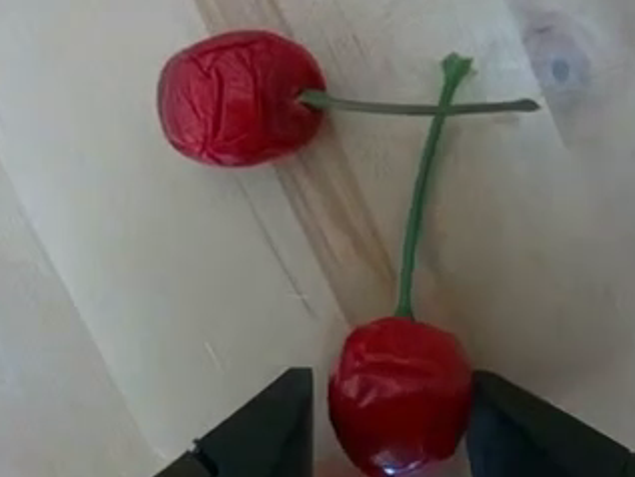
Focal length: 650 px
the spot at pixel (235, 315) camera depth:
4.5 inches
the spot at pixel (455, 425) depth value:
3.8 inches
the spot at pixel (443, 281) distance from the spot at pixel (441, 397):
0.8 inches
point-to-point distance the spot at pixel (295, 463)–the spot at pixel (455, 425):
1.1 inches
